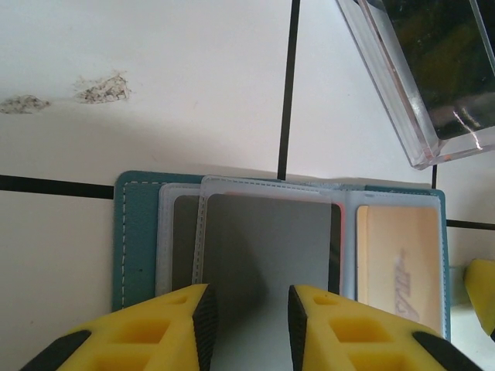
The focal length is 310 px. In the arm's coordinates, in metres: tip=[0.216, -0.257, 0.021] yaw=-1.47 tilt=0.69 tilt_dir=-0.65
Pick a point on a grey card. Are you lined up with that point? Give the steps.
Grey card: at (271, 255)
Where the gripper would land if lowered straight down: (238, 291)
Offset right in the image ≈ 0.011 m
Offset up in the image ≈ 0.011 m
Image right, in the arm's axes = (cos(yaw), sin(yaw)) = (cos(-1.47), sin(-1.47)) = (0.101, -0.995)
Image up, in the arm's axes = (-sin(yaw), cos(yaw)) = (0.995, 0.101)
Move = offset right × image right + offset up × image up = 0.011 × (0.101, -0.995) + 0.011 × (0.995, 0.101) = (0.012, -0.010) m
New position = tip + move = (0.216, -0.257) + (0.012, -0.010) = (0.228, -0.267) m
Distance to move = √(0.012² + (-0.010)²) = 0.016 m
Lined up (within 0.02 m)? 0.016 < 0.02, so yes
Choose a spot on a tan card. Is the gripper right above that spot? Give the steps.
Tan card: at (398, 263)
Where the gripper would land if lowered straight down: (238, 291)
Offset right in the image ≈ 0.076 m
Offset up in the image ≈ 0.001 m
Image right, in the arm's axes = (cos(yaw), sin(yaw)) = (cos(-1.47), sin(-1.47)) = (0.101, -0.995)
Image up, in the arm's axes = (-sin(yaw), cos(yaw)) = (0.995, 0.101)
Move = offset right × image right + offset up × image up = 0.076 × (0.101, -0.995) + 0.001 × (0.995, 0.101) = (0.009, -0.076) m
New position = tip + move = (0.216, -0.257) + (0.009, -0.076) = (0.225, -0.333) m
Distance to move = √(0.009² + (-0.076)²) = 0.077 m
Lined up (within 0.02 m)? 0.077 ≥ 0.02, so no
